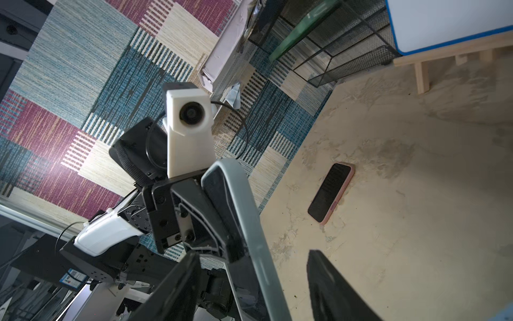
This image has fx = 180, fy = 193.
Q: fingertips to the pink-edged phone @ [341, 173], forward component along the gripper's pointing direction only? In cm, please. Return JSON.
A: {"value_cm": 33.2}
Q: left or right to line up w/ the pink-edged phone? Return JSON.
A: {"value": "right"}
